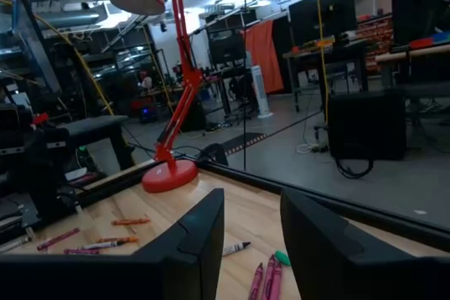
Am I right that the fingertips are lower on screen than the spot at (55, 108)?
yes
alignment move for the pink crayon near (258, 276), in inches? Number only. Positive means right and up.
[1, -8]
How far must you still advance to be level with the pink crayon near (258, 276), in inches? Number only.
6
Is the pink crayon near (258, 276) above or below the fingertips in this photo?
below
